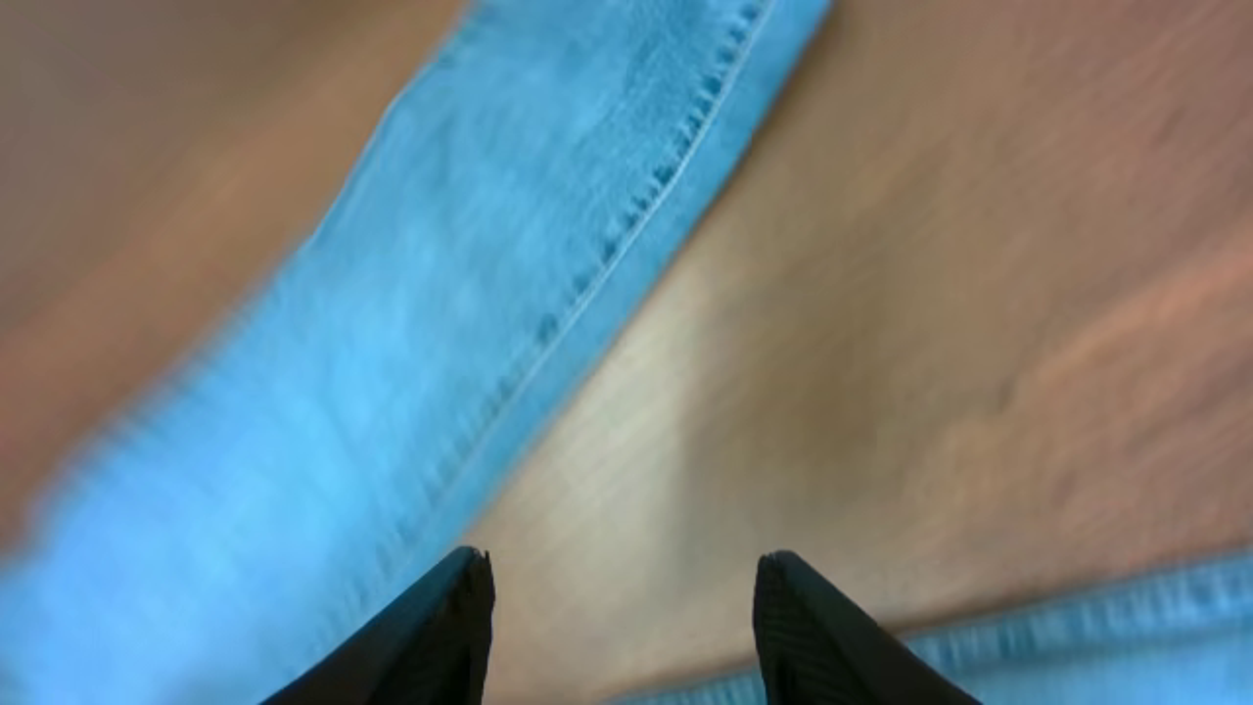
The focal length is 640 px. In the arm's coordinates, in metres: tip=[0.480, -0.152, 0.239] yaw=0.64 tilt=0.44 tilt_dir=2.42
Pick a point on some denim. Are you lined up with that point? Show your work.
Denim: at (277, 492)
Spot straight below the gripper: (668, 417)
Error right in the picture ≈ -0.227 m
Error up in the picture ≈ -0.048 m
Picture right, in the arm's axes = (cos(yaw), sin(yaw)) = (cos(0.64), sin(0.64)) = (0.802, 0.597)
Picture up, in the arm's axes = (-sin(yaw), cos(yaw)) = (-0.597, 0.802)
Move = error right · picture right + error up · picture up = -0.227 · (0.802, 0.597) + (-0.048) · (-0.597, 0.802) = (-0.153, -0.174) m
New position = tip + move = (0.480, -0.152) + (-0.153, -0.174) = (0.327, -0.326) m
Length of the move = √((-0.153)² + (-0.174)²) = 0.232 m
Lined up (within 0.02 m)? 0.232 ≥ 0.02, so no
